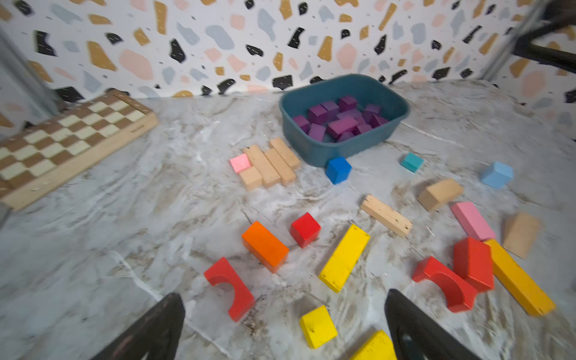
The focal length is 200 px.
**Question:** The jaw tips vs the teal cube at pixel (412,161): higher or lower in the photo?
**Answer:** lower

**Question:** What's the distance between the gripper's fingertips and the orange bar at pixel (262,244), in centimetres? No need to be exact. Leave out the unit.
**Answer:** 16

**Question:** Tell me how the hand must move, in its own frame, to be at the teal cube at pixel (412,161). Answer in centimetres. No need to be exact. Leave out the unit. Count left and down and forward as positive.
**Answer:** [-24, 4, 29]

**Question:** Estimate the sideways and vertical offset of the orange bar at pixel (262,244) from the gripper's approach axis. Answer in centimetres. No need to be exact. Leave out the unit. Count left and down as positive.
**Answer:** [3, 8]

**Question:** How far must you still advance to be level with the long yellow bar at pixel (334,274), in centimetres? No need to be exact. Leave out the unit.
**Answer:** 11

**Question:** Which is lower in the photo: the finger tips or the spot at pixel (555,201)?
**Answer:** the finger tips

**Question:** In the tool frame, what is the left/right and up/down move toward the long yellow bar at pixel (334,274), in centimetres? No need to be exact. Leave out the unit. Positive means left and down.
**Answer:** [-6, 11]

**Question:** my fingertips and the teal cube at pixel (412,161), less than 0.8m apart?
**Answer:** yes

